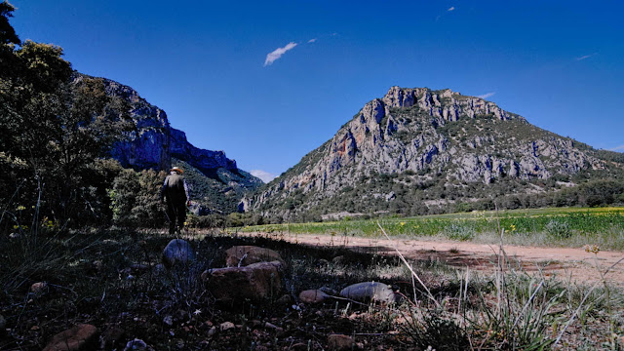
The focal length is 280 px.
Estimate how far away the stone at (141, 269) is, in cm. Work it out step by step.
Opposite edges: (130, 268), (150, 268)
Physical span ≈ 24.4 cm
Span in pixels = 150 - 130 = 20 px
Distance = focal length * physical span / span in pixels = 280 * 24.4 / 20 = 341.6 cm
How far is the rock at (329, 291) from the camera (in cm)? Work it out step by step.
Opposite edges: (320, 287), (337, 295)
Physical span ≈ 20.4 cm
Span in pixels = sqrt((337 - 320)^2 + (295 - 287)^2) = 19 px
Distance = focal length * physical span / span in pixels = 280 * 20.4 / 19 = 300.6 cm
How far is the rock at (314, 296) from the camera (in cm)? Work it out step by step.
Opposite edges: (298, 296), (330, 296)
Physical span ≈ 30.4 cm
Span in pixels = 330 - 298 = 32 px
Distance = focal length * physical span / span in pixels = 280 * 30.4 / 32 = 266.0 cm
